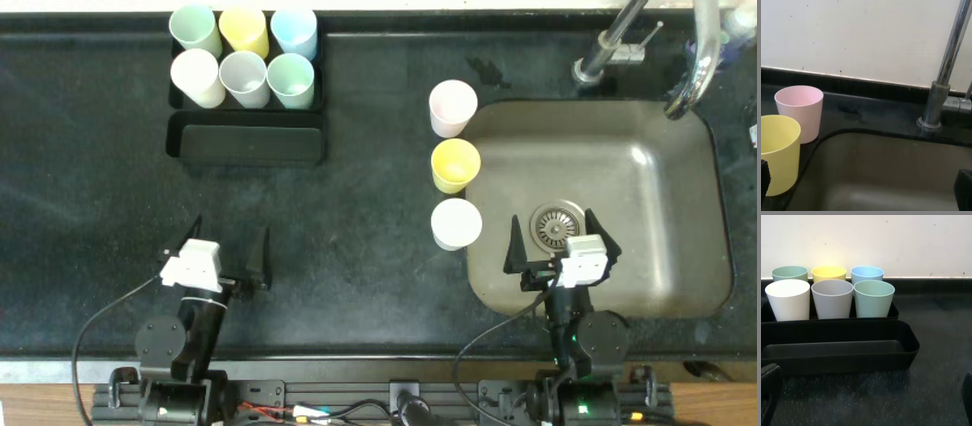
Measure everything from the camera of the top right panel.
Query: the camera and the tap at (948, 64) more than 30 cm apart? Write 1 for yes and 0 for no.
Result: 1
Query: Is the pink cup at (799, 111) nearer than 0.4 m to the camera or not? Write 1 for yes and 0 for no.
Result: 1
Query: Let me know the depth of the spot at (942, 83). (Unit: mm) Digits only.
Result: 385
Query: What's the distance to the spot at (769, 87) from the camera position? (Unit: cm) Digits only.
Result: 50
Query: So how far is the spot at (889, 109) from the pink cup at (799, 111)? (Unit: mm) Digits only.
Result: 237
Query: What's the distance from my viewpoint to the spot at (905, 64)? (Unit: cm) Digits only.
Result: 48
